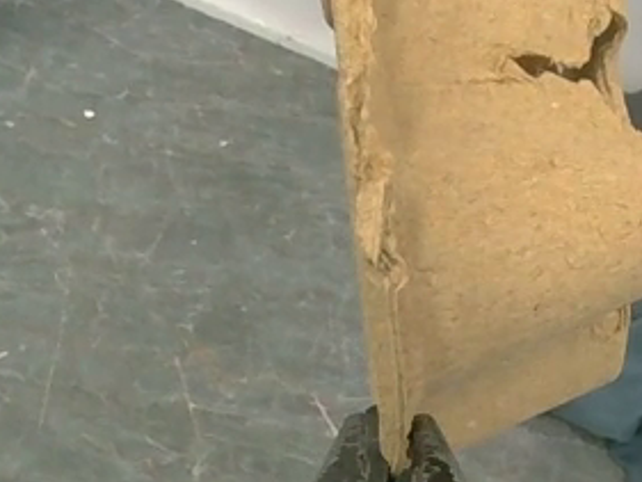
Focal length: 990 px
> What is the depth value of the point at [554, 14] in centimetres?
About 14.3 centimeters.
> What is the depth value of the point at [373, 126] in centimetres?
About 12.1 centimeters.
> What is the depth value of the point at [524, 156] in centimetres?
About 13.2 centimeters.
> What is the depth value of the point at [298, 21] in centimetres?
About 82.8 centimeters.
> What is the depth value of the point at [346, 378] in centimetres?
About 63.3 centimeters.
